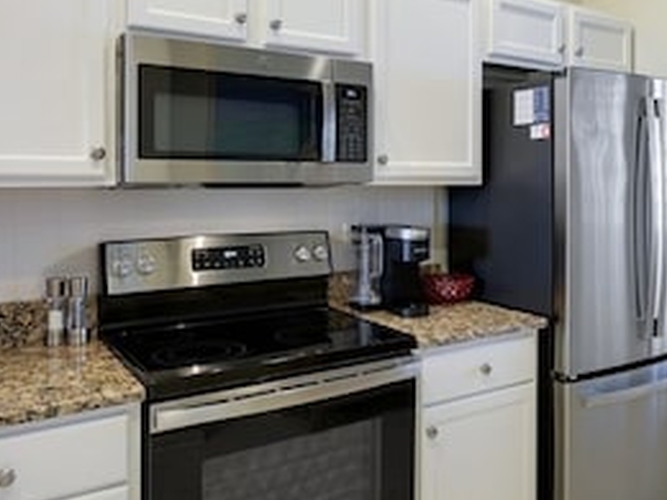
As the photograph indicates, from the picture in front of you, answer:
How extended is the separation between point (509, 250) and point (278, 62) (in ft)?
3.60

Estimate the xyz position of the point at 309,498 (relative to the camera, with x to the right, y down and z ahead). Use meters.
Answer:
(-0.04, 0.66, 1.96)

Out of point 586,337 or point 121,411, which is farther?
point 586,337

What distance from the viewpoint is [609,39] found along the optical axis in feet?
9.23

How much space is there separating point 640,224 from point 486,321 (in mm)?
692

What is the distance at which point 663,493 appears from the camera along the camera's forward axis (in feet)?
8.44

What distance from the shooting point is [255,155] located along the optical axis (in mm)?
2077

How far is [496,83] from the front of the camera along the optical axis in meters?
2.69

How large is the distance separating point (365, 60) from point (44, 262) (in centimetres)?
116

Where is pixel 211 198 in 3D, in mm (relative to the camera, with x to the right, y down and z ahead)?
(-394, -188, 2429)

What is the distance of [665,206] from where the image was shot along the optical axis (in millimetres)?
2414

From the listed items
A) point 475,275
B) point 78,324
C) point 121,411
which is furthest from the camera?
point 475,275

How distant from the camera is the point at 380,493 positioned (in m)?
2.07

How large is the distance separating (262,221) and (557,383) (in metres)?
1.20

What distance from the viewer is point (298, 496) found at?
1.95 m

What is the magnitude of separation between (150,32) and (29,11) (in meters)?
0.29

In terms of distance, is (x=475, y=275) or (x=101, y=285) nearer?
(x=101, y=285)

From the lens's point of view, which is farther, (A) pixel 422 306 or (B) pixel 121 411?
(A) pixel 422 306

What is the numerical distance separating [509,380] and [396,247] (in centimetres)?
63

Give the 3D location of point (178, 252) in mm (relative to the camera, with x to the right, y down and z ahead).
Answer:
(-478, -5, 2337)

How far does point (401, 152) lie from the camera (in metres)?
2.37

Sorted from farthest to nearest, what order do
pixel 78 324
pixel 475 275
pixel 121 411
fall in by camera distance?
pixel 475 275, pixel 78 324, pixel 121 411

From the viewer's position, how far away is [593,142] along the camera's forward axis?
7.40ft
